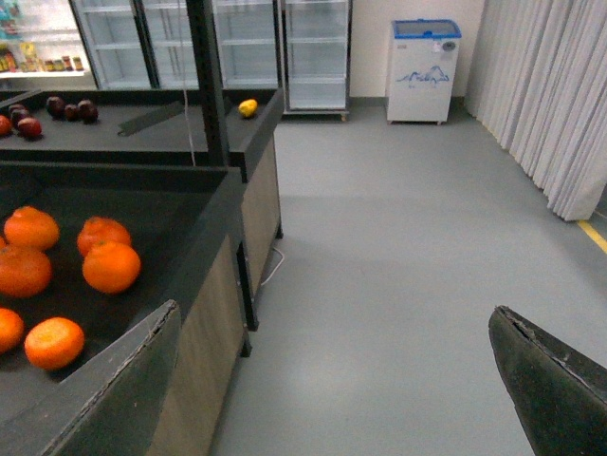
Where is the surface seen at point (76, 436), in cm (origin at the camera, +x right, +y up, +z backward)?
(-3.7, -3.3, -6.1)

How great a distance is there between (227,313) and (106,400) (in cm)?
103.8

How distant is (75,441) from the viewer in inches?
2.41

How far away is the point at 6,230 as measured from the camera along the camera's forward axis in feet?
2.571

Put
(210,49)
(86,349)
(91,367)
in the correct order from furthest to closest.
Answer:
1. (210,49)
2. (86,349)
3. (91,367)

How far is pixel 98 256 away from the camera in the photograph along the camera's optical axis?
0.691 meters

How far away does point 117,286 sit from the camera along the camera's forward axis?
69.9 cm

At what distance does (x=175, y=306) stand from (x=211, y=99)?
92.3 cm

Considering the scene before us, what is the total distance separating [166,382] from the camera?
3.59 inches

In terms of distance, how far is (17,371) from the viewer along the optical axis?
578 mm

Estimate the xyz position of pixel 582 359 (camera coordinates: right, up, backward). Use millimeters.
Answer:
(57, -26, -76)

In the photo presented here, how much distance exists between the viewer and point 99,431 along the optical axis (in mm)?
67

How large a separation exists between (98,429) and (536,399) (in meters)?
0.090

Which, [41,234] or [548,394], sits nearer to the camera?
[548,394]

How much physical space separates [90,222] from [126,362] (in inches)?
32.64

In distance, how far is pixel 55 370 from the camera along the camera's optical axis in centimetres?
57.2

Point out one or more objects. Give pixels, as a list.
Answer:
- small yellow fruit (248, 106)
- floor (379, 238)
- curtain (541, 95)
- white chest freezer (424, 57)
